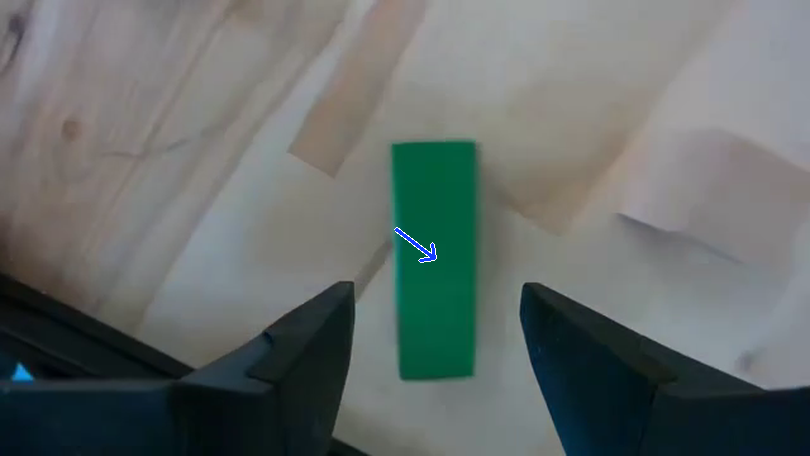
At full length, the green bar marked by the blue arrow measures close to 3 inches.
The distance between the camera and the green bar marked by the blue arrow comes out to 5 inches.
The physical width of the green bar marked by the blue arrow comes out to 1 inch.
